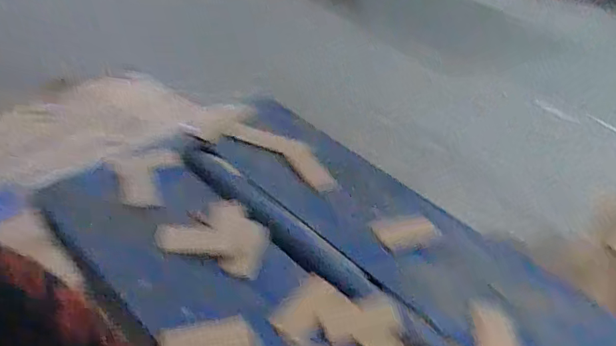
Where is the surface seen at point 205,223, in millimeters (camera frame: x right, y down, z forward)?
(-125, 61, 563)

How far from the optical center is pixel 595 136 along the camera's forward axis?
3.689 ft

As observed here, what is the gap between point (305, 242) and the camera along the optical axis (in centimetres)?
54.6

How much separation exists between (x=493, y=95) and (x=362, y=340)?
694mm

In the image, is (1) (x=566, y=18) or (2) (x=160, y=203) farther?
(1) (x=566, y=18)

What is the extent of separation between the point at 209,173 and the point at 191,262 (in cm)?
14.7

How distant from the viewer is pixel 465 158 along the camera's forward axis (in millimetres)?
1187

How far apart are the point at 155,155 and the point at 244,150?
12.4 centimetres

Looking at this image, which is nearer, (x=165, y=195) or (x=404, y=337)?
(x=404, y=337)

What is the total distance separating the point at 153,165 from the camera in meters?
0.618

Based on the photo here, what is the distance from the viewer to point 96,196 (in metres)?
0.545

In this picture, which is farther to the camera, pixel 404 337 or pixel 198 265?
pixel 198 265

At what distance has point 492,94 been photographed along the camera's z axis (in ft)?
3.156

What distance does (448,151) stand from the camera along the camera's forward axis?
3.876 feet

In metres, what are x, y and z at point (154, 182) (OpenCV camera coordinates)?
(-0.195, 0.012, 0.585)

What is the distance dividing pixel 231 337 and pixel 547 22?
0.772 metres

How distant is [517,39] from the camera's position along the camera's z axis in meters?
0.862

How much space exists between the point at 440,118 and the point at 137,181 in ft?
2.308

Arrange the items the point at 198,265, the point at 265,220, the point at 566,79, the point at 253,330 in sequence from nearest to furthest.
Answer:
the point at 253,330 < the point at 198,265 < the point at 265,220 < the point at 566,79

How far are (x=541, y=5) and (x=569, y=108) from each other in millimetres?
374

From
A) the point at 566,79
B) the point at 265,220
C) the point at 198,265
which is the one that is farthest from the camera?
the point at 566,79

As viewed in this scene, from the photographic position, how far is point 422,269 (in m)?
0.561

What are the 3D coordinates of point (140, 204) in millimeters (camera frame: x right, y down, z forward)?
(-202, 38, 557)
